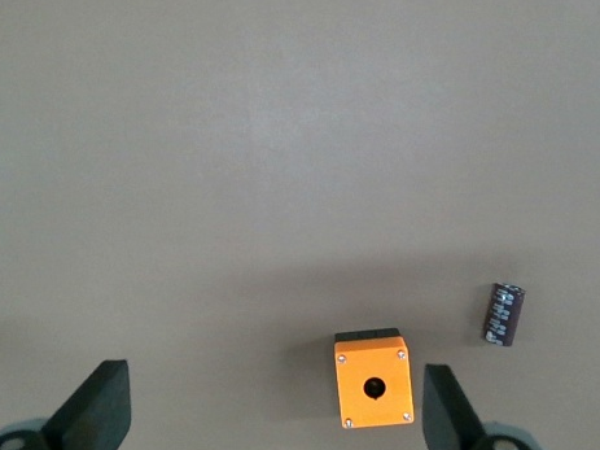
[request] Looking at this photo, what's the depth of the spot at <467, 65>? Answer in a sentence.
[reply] The camera is 20.6 inches from the spot at <467, 65>.
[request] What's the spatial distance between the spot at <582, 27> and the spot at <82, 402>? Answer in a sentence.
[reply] The distance is about 22.9 inches.
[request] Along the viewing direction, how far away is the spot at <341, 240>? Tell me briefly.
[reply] Roughly 21.8 inches from the viewpoint.
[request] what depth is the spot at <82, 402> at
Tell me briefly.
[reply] Looks like 5.0 inches.
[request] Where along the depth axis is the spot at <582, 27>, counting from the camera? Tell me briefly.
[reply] Somewhere near 20.2 inches.
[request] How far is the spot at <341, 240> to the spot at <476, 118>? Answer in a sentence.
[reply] It comes to 7.7 inches.
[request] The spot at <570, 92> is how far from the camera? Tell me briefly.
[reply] 20.5 inches, roughly.
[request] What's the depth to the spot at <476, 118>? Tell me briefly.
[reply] 20.8 inches from the camera.
